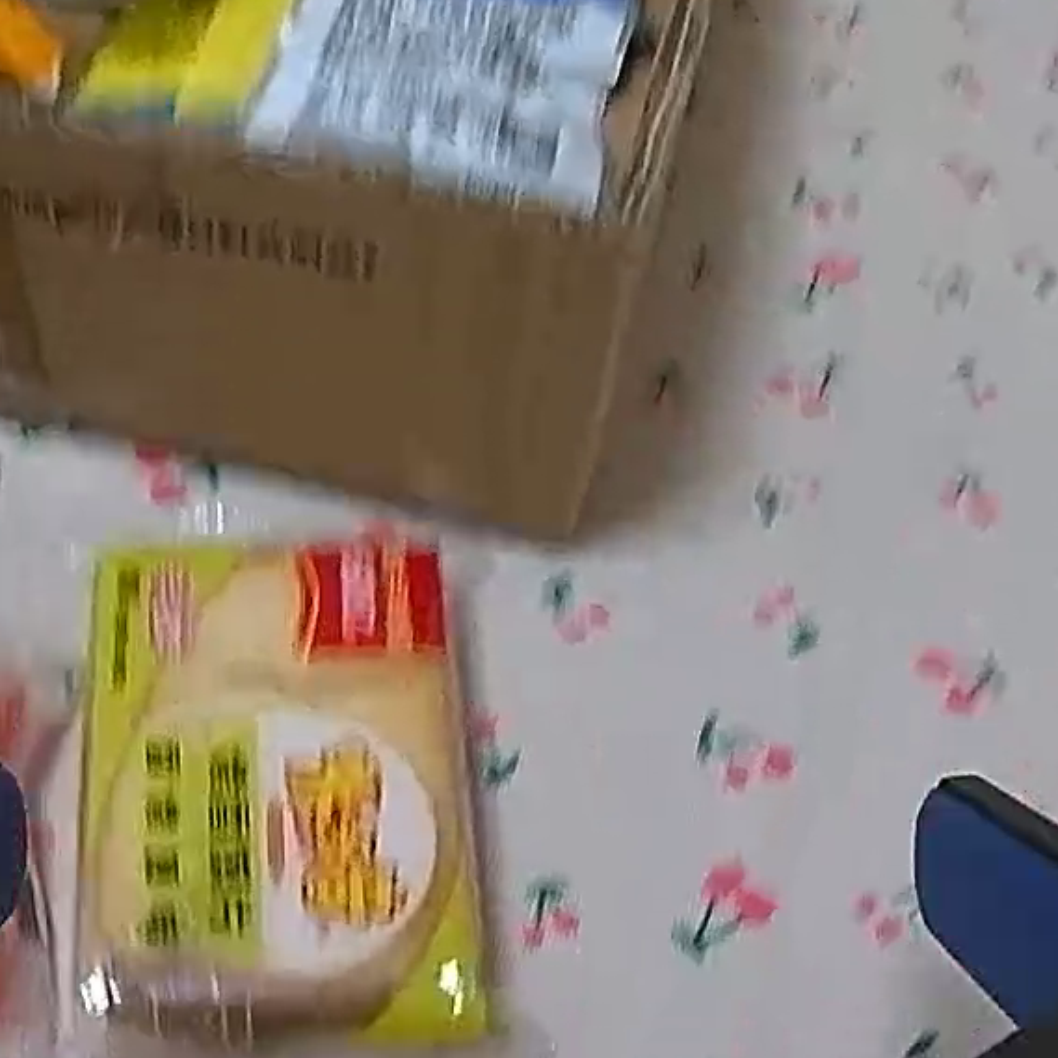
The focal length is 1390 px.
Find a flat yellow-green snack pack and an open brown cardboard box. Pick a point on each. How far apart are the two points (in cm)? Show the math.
Flat yellow-green snack pack: pixel (279, 794), depth ≈ 19.6 cm
Open brown cardboard box: pixel (77, 281), depth ≈ 22.0 cm
Difference across the image ≈ 8.6 cm
Depth difference = 22.0 - 19.6 = 2.4 cm
Total distance = √(difference across the image² + depth difference²) = √(8.6² + 2.4²) = 8.9 cm
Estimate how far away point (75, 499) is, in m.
0.249
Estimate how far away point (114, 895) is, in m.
0.185
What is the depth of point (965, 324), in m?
0.298
